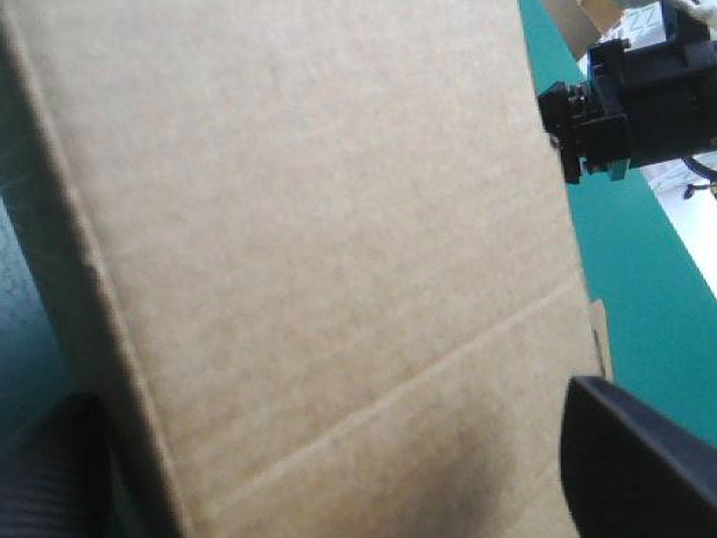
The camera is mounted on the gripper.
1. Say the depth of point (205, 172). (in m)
0.107 m
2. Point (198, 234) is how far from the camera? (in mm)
106 mm
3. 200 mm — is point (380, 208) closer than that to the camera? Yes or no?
yes
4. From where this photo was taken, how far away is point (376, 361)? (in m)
0.131 m
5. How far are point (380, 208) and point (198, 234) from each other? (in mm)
42 mm
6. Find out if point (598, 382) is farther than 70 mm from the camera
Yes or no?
yes
